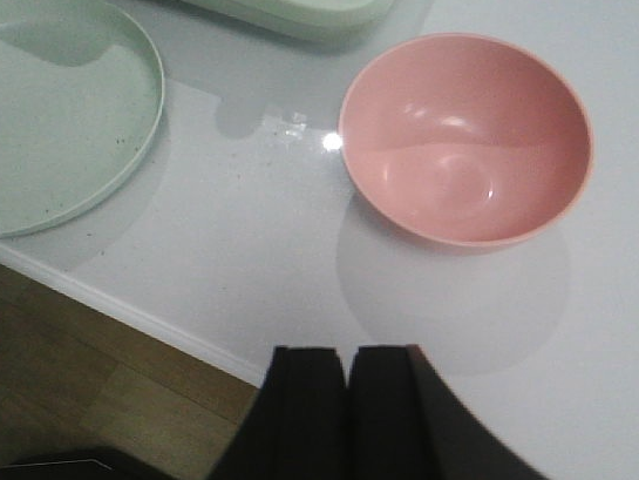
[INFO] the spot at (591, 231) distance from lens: 14 in
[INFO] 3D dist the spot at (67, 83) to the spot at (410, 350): 14 in
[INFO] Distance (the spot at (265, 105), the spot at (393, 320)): 7 in
